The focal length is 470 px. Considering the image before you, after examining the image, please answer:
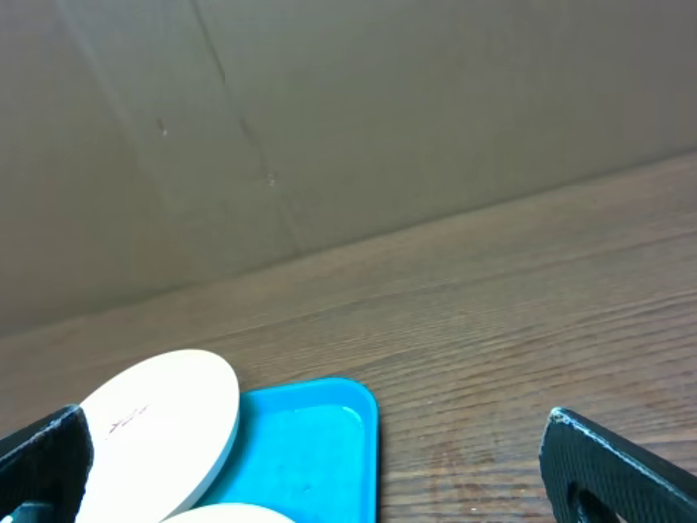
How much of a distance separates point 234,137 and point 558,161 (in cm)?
39.0

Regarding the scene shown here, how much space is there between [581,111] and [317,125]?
297 millimetres

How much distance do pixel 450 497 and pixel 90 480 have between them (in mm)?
288

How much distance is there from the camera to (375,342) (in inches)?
17.07

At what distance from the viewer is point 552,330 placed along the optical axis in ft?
1.230

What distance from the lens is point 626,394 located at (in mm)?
305

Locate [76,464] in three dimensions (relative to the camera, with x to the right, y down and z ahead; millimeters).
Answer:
(-52, 39, 86)

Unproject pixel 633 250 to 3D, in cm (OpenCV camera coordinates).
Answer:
(25.1, -1.0, 43.3)

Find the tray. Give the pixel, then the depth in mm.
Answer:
(318, 435), 348 mm

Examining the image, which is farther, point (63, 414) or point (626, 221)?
point (626, 221)

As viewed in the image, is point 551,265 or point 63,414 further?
point 551,265

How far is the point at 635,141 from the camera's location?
55.3 cm

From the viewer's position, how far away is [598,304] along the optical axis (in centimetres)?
38.6

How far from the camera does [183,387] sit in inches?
16.30

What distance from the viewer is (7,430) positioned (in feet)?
1.616

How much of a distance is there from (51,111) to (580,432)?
0.678m

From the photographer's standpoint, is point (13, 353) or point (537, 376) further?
point (13, 353)

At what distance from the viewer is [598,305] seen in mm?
384
